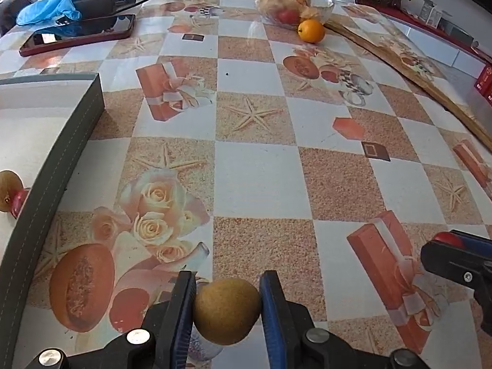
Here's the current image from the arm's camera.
### Jaw opening for the yellow-brown round fruit at (226, 309)?
(A) 4.3 cm
(B) 15.2 cm
(C) 2.3 cm
(D) 8.1 cm
(C)

